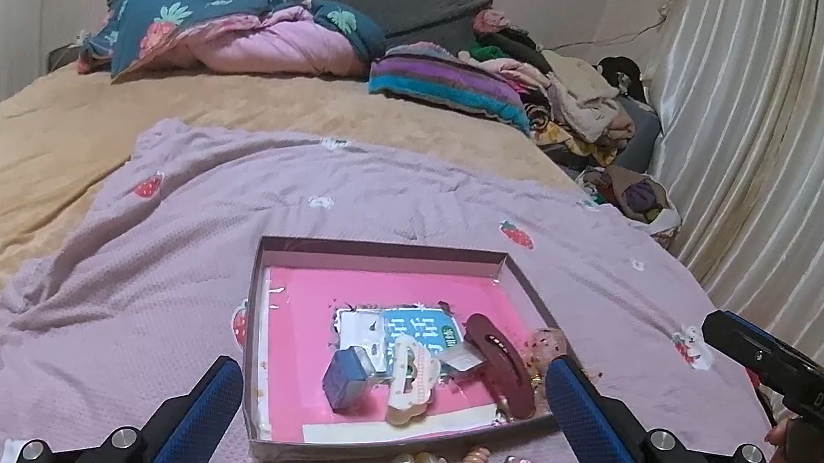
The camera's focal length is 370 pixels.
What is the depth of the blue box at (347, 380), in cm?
27.6
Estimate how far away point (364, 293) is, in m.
0.394
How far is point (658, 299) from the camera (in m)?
0.524
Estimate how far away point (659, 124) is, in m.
1.567
